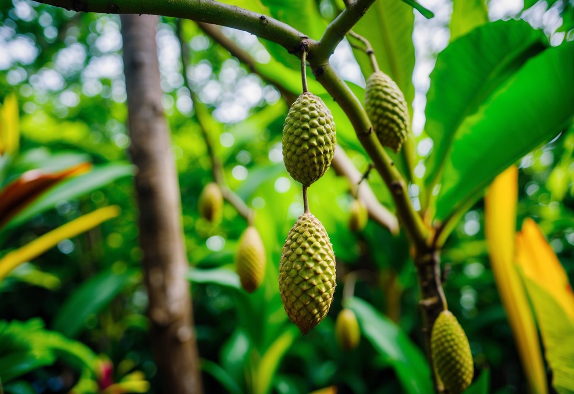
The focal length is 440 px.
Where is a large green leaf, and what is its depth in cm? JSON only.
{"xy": [472, 79], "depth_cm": 44.0}
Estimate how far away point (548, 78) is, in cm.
40.7
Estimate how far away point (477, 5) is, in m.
0.487
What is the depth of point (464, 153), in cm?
44.9
